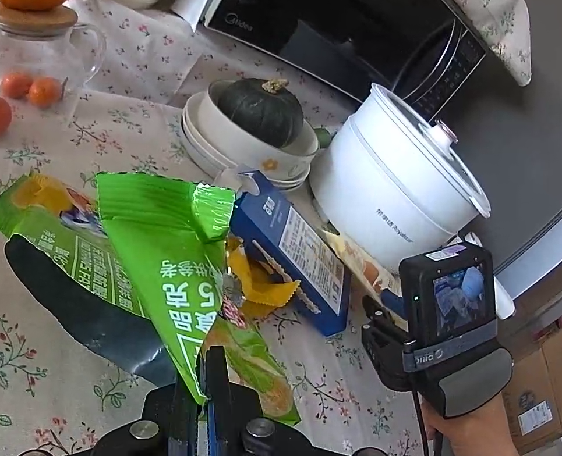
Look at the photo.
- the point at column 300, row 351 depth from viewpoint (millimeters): 312
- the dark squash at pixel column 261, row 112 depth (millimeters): 374
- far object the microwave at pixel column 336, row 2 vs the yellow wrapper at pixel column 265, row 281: microwave
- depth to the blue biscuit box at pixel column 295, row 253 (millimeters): 320
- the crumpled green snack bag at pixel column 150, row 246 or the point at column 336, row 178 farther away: point at column 336, row 178
